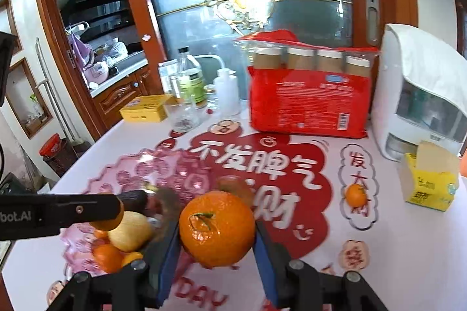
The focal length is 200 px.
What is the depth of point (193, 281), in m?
0.251
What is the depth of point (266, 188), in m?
0.345
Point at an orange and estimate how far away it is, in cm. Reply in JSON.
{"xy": [216, 222], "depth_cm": 10.2}
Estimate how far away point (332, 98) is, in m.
0.340
